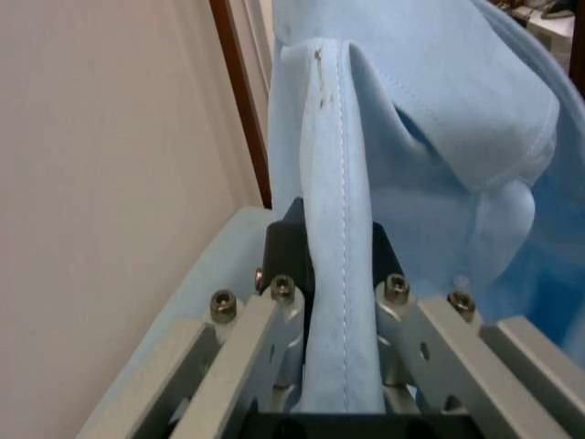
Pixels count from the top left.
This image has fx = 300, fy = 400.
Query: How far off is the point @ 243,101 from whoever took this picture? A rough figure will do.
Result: Roughly 74 cm from the viewpoint.
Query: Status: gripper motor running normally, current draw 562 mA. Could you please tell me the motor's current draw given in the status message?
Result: The reported current draw is 562 mA.
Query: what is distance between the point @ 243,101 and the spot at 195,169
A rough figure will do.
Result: Best guess: 18 cm.
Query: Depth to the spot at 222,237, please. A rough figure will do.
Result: About 70 cm.
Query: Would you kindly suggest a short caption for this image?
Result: Robot gripper with light blue fabric
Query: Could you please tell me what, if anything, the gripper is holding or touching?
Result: The gripper appears to be holding a stitched fold of light blue fabric between its fingers.
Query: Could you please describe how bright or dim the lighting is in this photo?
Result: Fairly dim and soft
